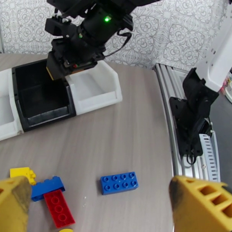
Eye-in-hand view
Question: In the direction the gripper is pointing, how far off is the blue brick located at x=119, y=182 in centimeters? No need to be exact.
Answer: Approximately 11 cm

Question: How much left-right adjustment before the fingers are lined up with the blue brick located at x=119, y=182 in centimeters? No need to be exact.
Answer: 4 cm to the right

